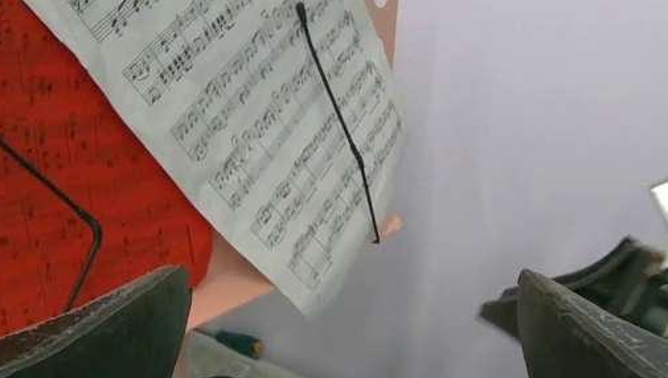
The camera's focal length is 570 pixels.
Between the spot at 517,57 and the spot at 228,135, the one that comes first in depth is the spot at 228,135.
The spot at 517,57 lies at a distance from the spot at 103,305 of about 642 millimetres.
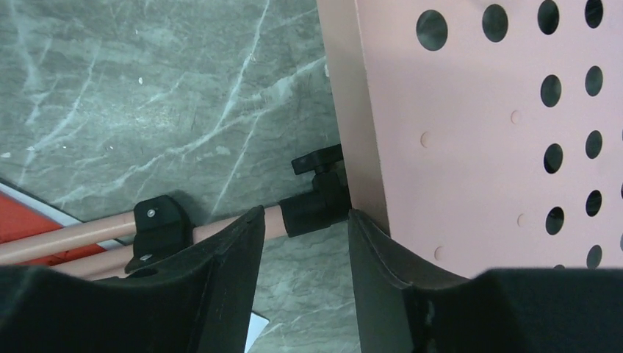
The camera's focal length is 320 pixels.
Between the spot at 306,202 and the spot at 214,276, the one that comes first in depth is the spot at 214,276.
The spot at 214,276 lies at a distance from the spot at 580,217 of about 242 millimetres.
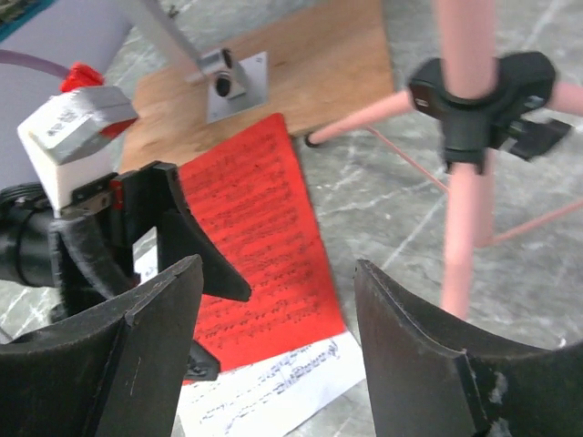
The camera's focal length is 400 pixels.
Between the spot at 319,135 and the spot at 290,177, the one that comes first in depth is the spot at 319,135.
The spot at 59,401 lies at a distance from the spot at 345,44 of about 548 millimetres.
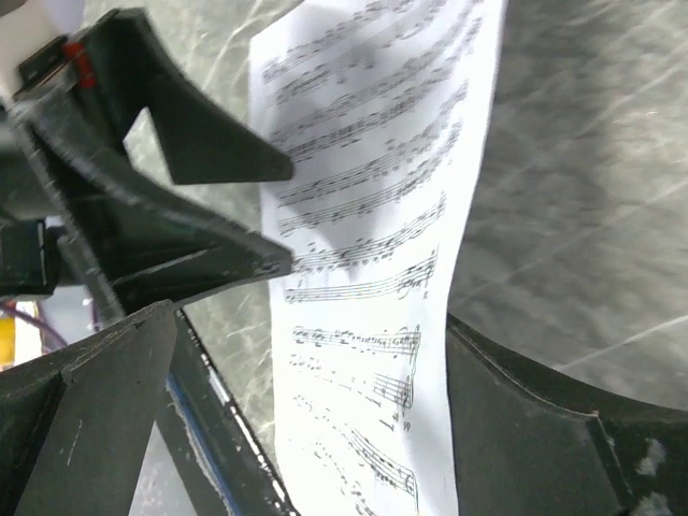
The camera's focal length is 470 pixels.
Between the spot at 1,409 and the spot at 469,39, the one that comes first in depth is the spot at 1,409.
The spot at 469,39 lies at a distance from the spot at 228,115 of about 135 millimetres.
